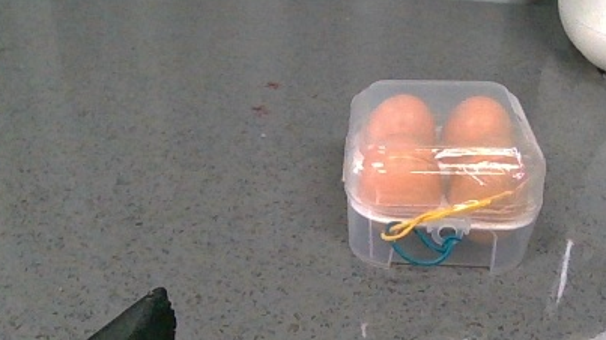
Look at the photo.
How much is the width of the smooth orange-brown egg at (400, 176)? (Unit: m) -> 0.037
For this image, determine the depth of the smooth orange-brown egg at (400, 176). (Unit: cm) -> 28.4
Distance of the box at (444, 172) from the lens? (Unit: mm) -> 287
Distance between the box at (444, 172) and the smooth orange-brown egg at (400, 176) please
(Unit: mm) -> 21
